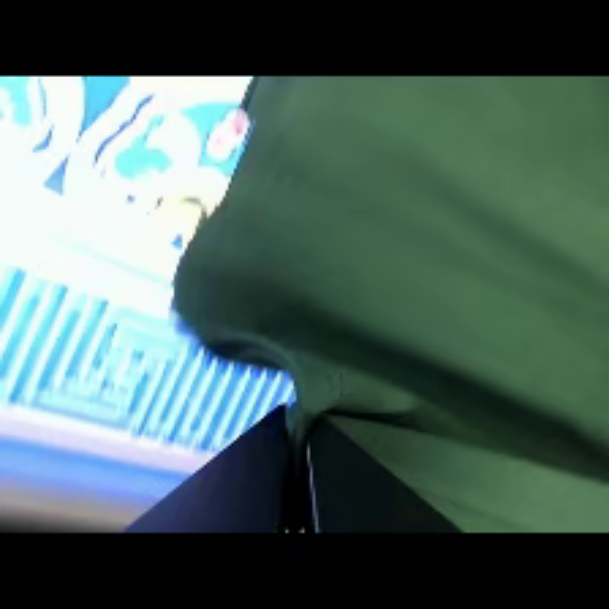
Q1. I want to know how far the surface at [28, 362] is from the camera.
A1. The surface at [28, 362] appears at a camera distance of 26.3 cm.

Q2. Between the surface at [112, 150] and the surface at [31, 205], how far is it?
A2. The segment joining the surface at [31, 205] and the surface at [112, 150] has a length of 3.6 cm.

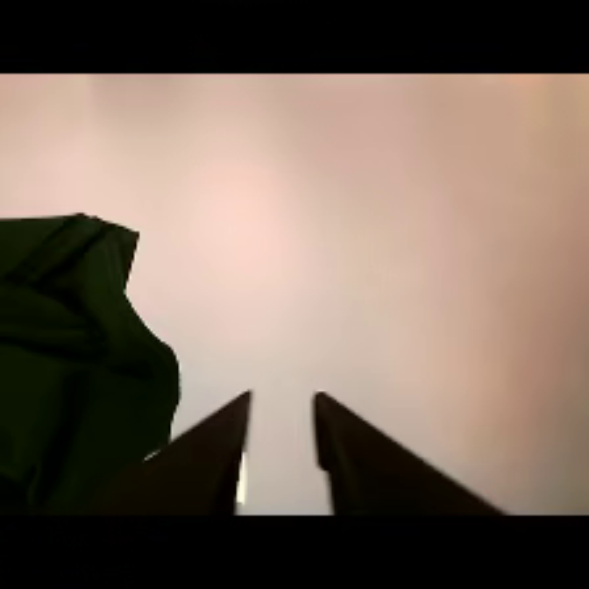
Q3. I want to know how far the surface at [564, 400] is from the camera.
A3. The surface at [564, 400] appears at a camera distance of 46.1 cm.

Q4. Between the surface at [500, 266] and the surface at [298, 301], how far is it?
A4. The segment joining the surface at [298, 301] and the surface at [500, 266] has a length of 15.3 cm.

